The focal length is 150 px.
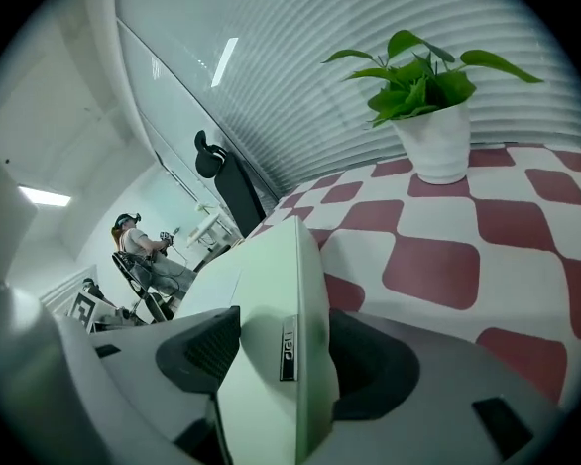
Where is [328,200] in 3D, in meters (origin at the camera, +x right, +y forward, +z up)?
(0.080, 0.307, 0.066)

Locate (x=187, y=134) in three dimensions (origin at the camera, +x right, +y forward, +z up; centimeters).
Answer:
(-69.4, 79.1, 68.0)

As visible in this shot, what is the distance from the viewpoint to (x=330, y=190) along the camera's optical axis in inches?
13.20

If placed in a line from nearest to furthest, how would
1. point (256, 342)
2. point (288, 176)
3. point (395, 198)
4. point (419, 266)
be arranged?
1. point (256, 342)
2. point (419, 266)
3. point (395, 198)
4. point (288, 176)

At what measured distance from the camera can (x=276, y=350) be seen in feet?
0.25

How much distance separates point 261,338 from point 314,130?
0.47 meters

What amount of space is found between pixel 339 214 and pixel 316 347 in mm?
209

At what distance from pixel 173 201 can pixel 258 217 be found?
336.0 centimetres

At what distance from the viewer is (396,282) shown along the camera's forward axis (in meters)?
0.12

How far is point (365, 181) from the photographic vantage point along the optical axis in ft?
0.90

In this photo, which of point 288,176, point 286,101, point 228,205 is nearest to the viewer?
point 286,101

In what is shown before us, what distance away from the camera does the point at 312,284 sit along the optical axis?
0.409 feet

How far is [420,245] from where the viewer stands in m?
0.12

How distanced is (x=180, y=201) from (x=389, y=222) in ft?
12.53

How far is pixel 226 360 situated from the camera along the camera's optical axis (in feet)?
0.22

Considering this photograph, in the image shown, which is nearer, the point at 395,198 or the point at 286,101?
the point at 395,198

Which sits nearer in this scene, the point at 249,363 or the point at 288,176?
the point at 249,363

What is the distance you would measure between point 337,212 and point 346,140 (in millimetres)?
229

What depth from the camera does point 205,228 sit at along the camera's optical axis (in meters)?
1.61

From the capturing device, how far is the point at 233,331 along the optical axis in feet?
0.27

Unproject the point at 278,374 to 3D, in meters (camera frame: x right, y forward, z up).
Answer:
(-0.006, 0.065, -0.080)

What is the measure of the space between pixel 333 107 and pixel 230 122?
1.505 ft

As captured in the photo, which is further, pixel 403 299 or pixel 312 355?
pixel 403 299
